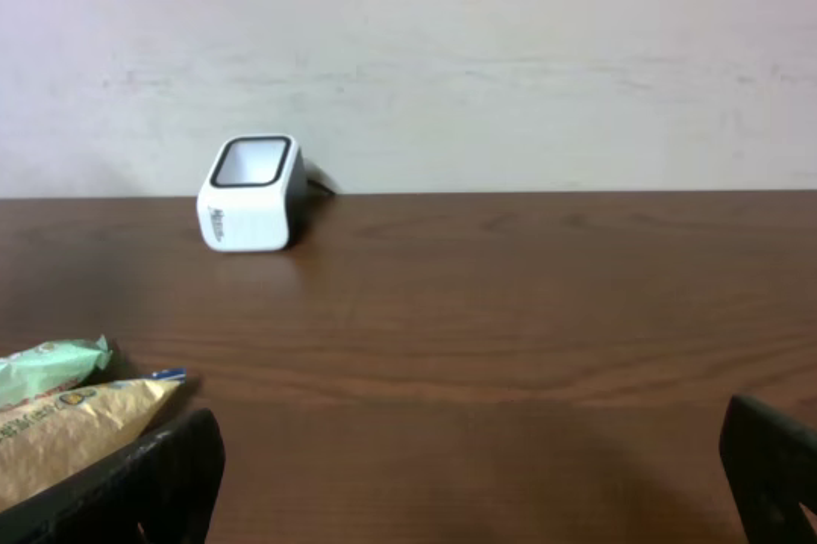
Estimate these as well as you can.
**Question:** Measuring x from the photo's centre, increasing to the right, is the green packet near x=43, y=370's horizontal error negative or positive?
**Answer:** Negative.

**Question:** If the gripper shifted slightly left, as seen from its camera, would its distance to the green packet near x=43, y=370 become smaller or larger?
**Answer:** Smaller.

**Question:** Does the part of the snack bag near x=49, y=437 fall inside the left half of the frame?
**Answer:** Yes.

